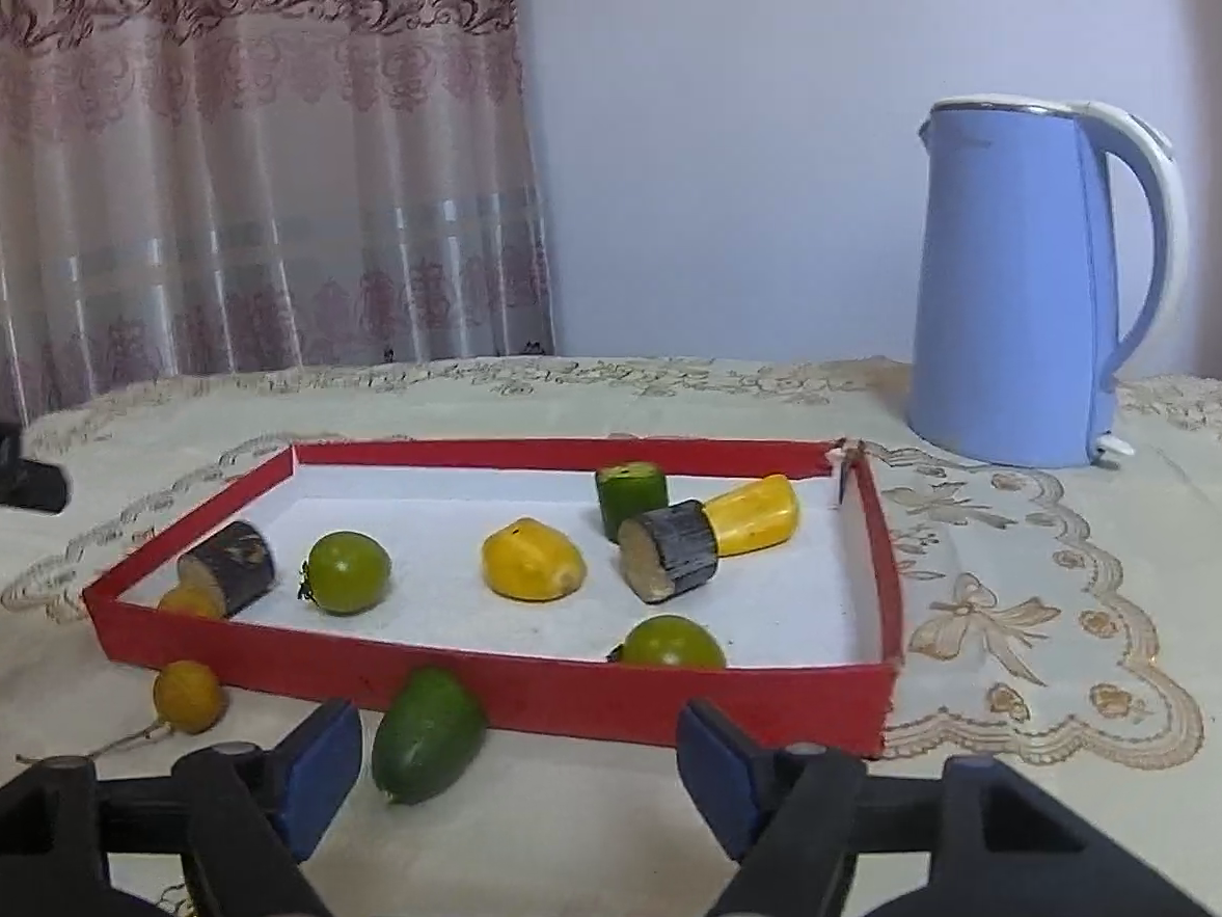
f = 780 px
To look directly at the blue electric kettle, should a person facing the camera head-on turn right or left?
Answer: Left
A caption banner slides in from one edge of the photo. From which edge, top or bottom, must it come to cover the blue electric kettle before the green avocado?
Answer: Top
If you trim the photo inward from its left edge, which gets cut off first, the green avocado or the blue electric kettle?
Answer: The green avocado
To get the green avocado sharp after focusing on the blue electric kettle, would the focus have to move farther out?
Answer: No
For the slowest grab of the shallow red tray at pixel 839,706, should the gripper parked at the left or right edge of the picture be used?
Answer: Left
